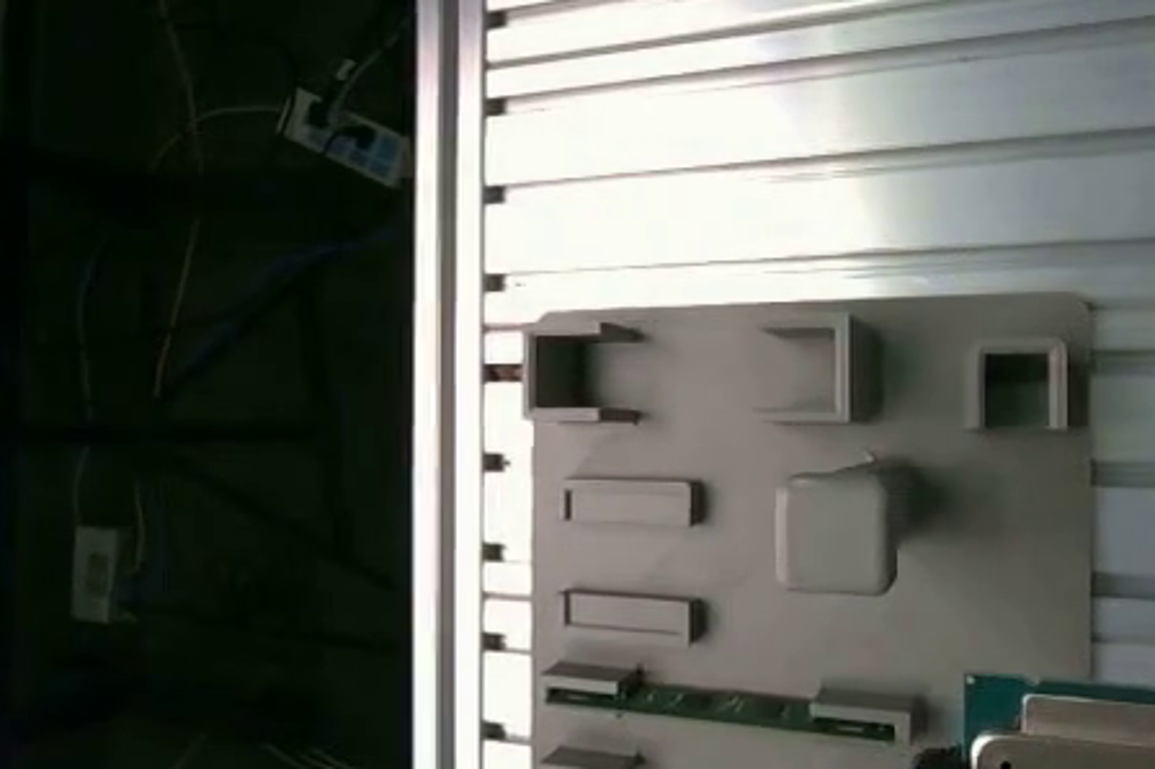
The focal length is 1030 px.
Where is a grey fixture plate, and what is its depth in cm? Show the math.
Location: (993, 592)
Endpoints: (535, 567), (1091, 560)
Apparent span = √((1091 - 535)² + (567 - 560)²) = 556 px
Physical span ≈ 20.2 cm
Depth = focal length × physical span / apparent span = 1030 × 20.2 / 556 = 37.4 cm
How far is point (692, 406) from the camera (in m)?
0.388
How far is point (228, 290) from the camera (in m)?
1.539
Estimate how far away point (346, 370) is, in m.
1.458
